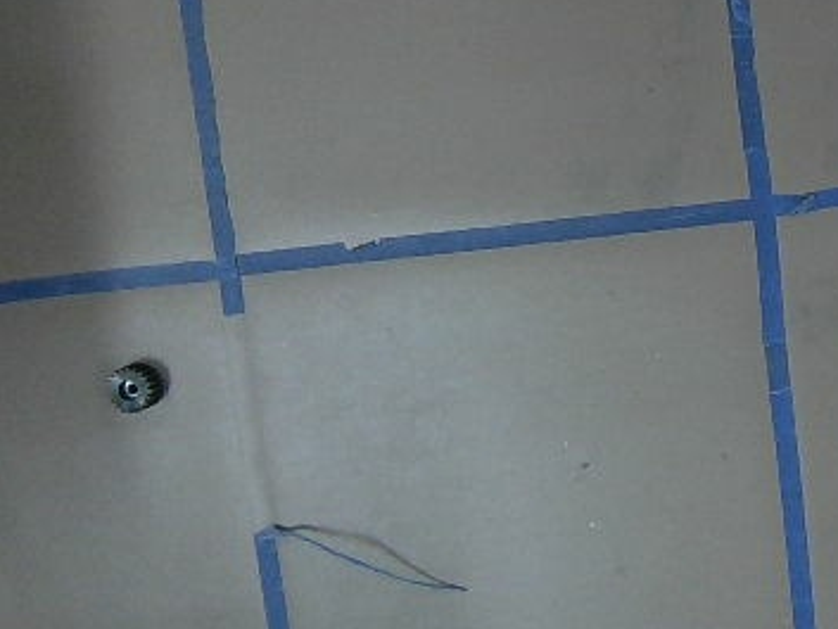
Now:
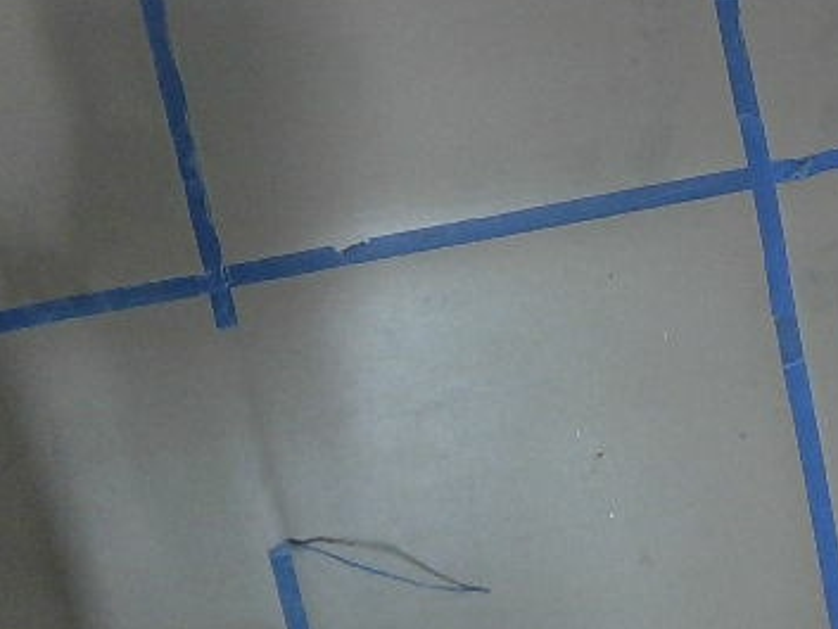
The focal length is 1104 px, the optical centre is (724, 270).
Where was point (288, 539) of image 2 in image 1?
[274, 525]
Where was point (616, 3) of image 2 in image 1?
[636, 32]
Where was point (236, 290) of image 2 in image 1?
[245, 279]
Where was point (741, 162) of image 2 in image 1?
[744, 193]
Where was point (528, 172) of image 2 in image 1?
[538, 187]
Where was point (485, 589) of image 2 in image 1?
[463, 589]
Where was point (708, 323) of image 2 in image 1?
[700, 346]
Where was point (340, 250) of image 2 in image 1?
[351, 248]
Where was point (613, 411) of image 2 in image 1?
[602, 424]
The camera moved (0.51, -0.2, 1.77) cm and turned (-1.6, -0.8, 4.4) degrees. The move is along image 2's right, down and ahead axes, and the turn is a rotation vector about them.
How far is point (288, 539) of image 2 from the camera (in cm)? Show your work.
In image 1: (274, 525)
Lens distortion: small
Without the rotation = (274, 525) rotated by (1.6, 0.8, -4.4) degrees = (314, 524)
Disparity in x = 314 - 288 = 26 px
Pixels from centre = 314 - 724 = -410 px
Depth = (focal length * move right - pixels from centre * move ahead) / disparity = (1104 * 0.51 - (-410) * 1.77) / 26 = (563.04 - (-725.7)) / 26 = 1288.74 / 26 = 49.6 cm
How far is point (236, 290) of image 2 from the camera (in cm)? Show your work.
In image 1: (245, 279)
Lens distortion: small
Without the rotation = (245, 279) rotated by (1.6, 0.8, -4.4) degrees = (264, 284)
Disparity in x = 264 - 236 = 28 px
Pixels from centre = 264 - 724 = -460 px
Depth = (focal length * move right - pixels from centre * move ahead) / disparity = (1104 * 0.51 - (-460) * 1.77) / 28 = (563.04 - (-814.2)) / 28 = 1377.24 / 28 = 49.2 cm
